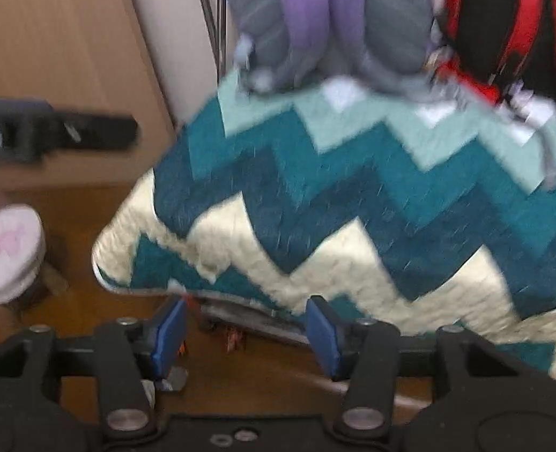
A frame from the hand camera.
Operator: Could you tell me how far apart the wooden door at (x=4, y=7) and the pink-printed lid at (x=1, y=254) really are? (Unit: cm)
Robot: 59.4 cm
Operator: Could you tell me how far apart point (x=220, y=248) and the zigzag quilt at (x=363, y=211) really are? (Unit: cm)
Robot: 17.6 cm
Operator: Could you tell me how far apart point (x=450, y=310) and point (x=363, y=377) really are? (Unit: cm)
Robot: 39.0 cm
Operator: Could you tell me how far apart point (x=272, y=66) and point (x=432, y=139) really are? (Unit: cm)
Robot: 27.9 cm
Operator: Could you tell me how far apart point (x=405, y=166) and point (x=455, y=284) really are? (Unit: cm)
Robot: 17.2 cm
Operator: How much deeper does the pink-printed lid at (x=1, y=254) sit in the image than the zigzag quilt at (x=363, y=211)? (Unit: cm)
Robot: 29.7 cm
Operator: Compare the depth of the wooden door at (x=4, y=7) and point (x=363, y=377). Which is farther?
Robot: the wooden door at (x=4, y=7)
